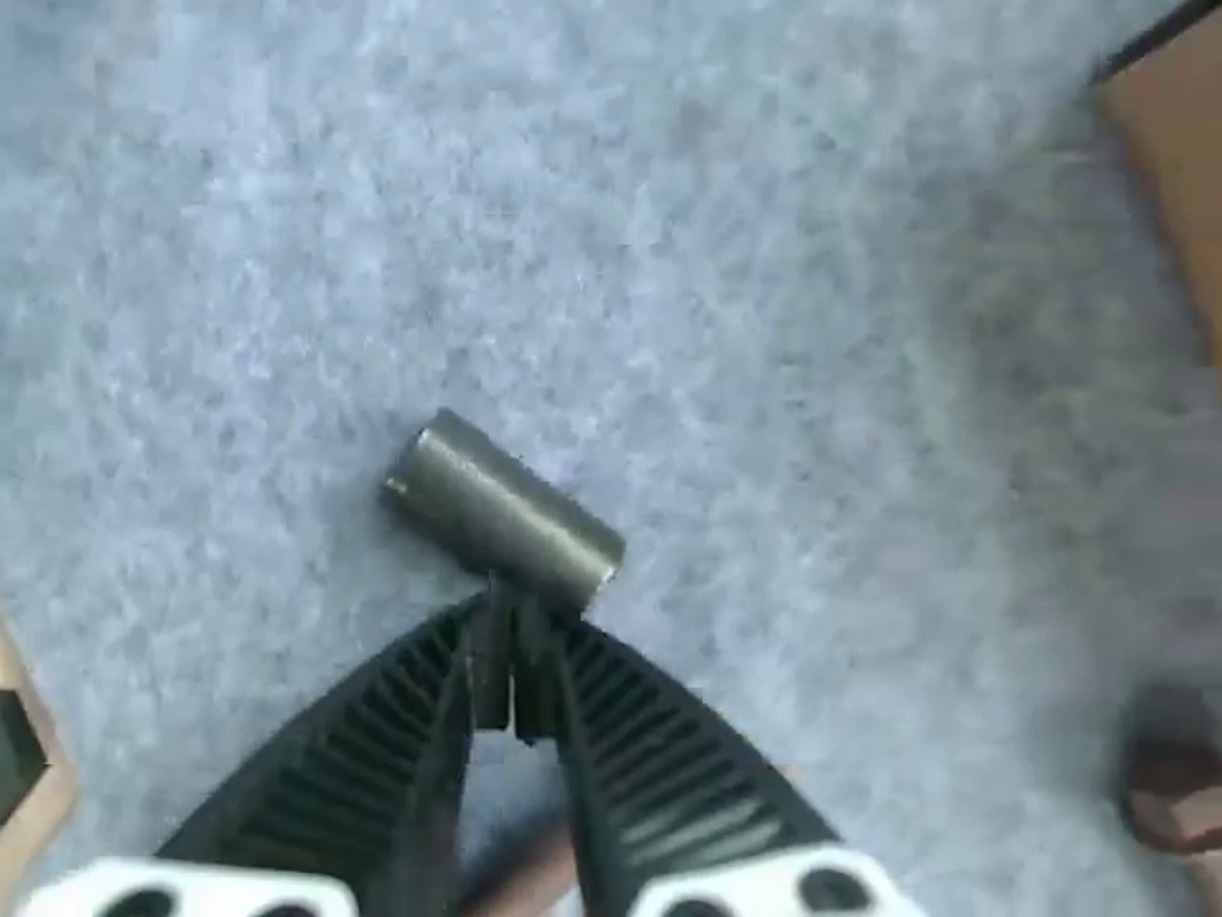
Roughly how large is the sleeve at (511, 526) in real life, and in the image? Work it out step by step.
Physical size ~ 3.4 cm
Edges: (405, 447), (596, 590)
Apparent size = sqrt((596 - 405)**2 + (590 - 447)**2) = 239 px
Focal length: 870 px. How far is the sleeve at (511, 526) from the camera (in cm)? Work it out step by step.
Distance = focal length * physical size / apparent size = 870 * 3.4 / 239 = 12.4 cm
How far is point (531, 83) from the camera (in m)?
0.135
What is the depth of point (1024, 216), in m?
0.142
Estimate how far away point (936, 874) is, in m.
0.140
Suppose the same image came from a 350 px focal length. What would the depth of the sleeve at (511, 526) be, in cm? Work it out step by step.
Distance = focal length * physical size / apparent size = 350 * 3.4 / 239 = 5.0 cm
